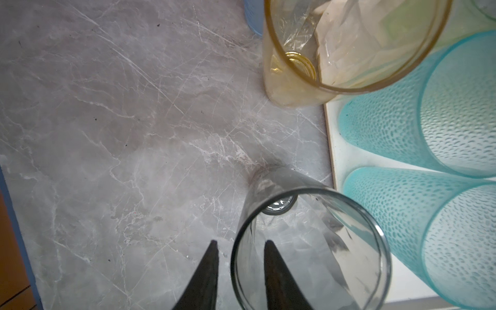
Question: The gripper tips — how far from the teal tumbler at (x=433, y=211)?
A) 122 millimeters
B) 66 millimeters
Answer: A) 122 millimeters

